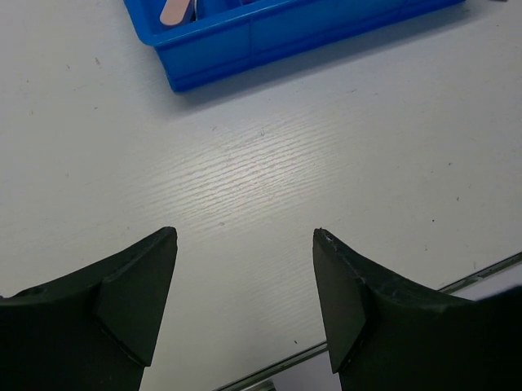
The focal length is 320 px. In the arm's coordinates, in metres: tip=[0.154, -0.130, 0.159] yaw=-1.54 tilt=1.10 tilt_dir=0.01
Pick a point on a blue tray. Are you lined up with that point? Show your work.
Blue tray: pixel (236, 36)
Where the gripper would land if it went straight down: (245, 250)
Gap right in the image ≈ -0.009 m
Gap up in the image ≈ 0.178 m
Image right, in the arm's axes = (cos(yaw), sin(yaw)) = (cos(-1.54), sin(-1.54)) = (0.031, -1.000)
Image up, in the arm's axes = (-sin(yaw), cos(yaw)) = (1.000, 0.031)
Move = gap right × image right + gap up × image up = -0.009 × (0.031, -1.000) + 0.178 × (1.000, 0.031) = (0.178, 0.015) m
New position = tip + move = (0.154, -0.130) + (0.178, 0.015) = (0.332, -0.115) m
Distance to move = √(0.178² + 0.015²) = 0.179 m
Lined up (within 0.02 m)? 0.179 ≥ 0.02, so no
